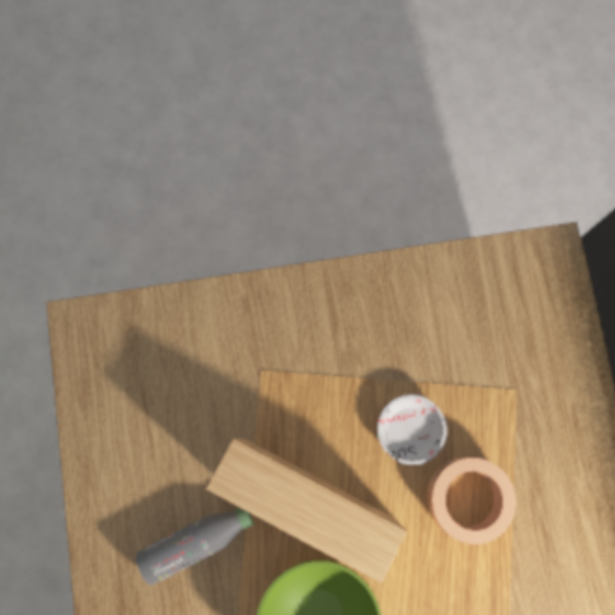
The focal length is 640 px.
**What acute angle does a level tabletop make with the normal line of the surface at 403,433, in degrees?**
Around 90 deg

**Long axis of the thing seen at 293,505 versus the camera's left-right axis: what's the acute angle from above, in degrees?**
Around 28 deg

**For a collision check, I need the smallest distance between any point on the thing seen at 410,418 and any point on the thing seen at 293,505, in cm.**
Around 7.0 cm

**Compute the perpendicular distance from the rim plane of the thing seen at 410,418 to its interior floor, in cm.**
Around 2.3 cm

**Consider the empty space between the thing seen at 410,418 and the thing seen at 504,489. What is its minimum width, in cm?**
Around 2.0 cm

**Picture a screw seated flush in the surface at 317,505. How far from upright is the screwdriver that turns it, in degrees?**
Around 0 deg

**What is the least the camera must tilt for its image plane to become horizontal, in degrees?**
Around 12 deg

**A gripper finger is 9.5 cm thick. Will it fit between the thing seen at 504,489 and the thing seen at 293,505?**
No

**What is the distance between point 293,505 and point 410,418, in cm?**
Around 21.7 cm

